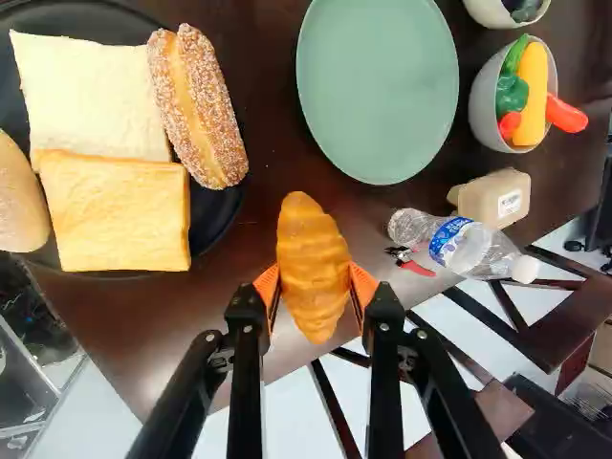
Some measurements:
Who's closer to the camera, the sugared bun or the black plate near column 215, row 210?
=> the sugared bun
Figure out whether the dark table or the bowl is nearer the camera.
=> the dark table
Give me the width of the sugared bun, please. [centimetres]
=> 5.8 cm
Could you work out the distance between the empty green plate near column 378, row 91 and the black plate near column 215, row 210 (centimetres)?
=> 26.2 cm
